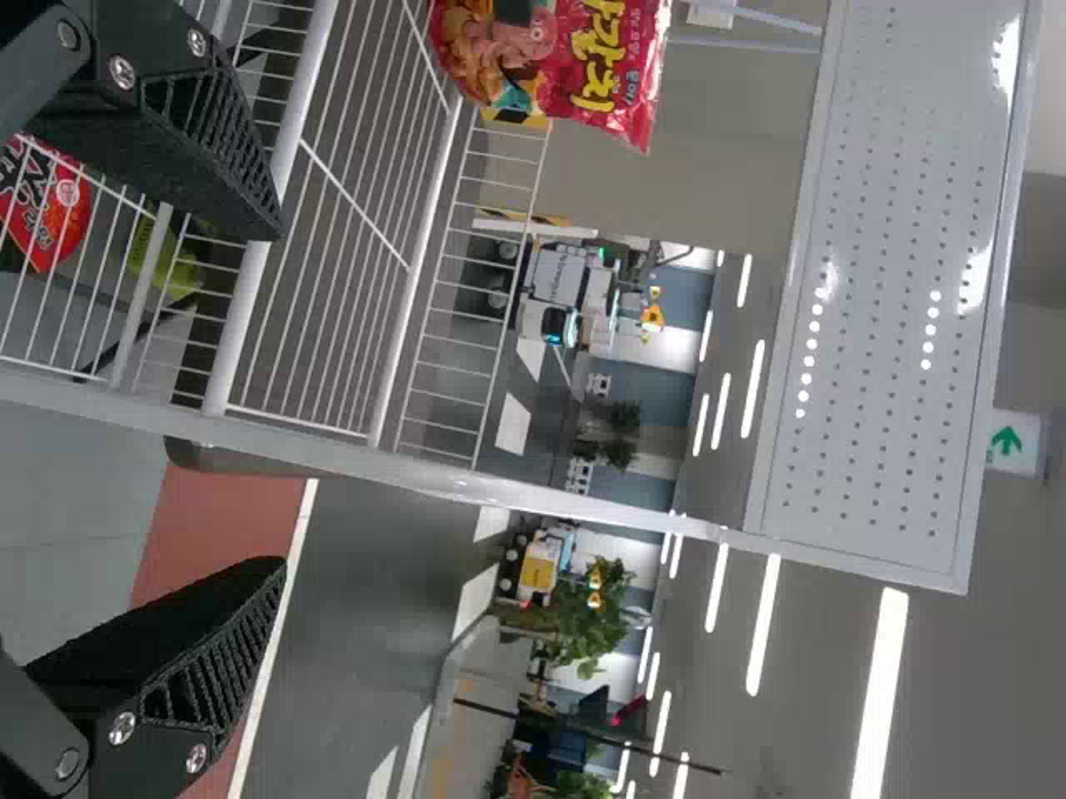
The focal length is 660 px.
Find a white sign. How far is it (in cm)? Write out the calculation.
Pixel: (1020, 468)
Opposite edges: (1012, 474), (1019, 411)
Size in the image = √((1019 − 1012)² + (474 − 411)²) = 63 px
Real size ≈ 23.3 cm
Depth = focal length × real size ÷ size in the image = 660 × 23.3 ÷ 63 = 244.1 cm
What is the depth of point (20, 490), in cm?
140.2
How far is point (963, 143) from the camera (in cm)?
60.3
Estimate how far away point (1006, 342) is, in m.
2.36
